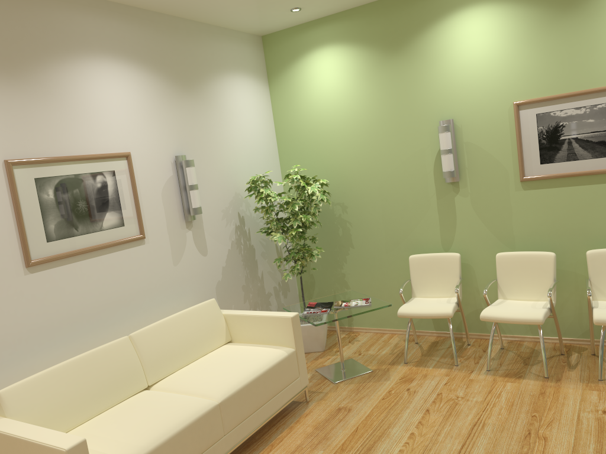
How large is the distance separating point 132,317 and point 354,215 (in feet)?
8.26

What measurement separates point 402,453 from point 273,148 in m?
3.55

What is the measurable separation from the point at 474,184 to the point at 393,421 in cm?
231

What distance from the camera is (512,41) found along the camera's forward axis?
4.50 metres

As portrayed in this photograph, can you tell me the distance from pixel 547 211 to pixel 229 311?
9.50 feet

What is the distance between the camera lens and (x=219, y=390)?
3.45 meters

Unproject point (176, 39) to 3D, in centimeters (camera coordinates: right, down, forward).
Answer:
(-112, -166, 466)

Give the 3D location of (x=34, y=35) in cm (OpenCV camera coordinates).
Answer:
(-181, -129, 353)

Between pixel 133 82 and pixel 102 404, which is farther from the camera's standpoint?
pixel 133 82

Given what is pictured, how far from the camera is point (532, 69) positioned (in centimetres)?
445

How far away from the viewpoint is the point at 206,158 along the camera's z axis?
490 centimetres

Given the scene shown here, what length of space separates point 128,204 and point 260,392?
5.79ft

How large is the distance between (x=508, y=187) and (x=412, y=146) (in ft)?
3.16

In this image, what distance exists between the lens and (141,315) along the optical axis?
13.6 feet

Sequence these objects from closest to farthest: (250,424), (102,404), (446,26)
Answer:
(102,404) < (250,424) < (446,26)

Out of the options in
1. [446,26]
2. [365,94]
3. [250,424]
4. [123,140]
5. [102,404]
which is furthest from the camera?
[365,94]

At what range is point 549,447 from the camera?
3.18 metres

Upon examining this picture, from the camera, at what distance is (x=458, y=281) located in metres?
4.74

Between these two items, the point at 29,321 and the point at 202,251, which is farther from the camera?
the point at 202,251

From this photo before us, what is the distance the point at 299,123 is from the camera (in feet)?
18.7

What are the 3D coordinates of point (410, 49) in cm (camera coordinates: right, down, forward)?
(102, -167, 496)

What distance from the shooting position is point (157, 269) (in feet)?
14.2
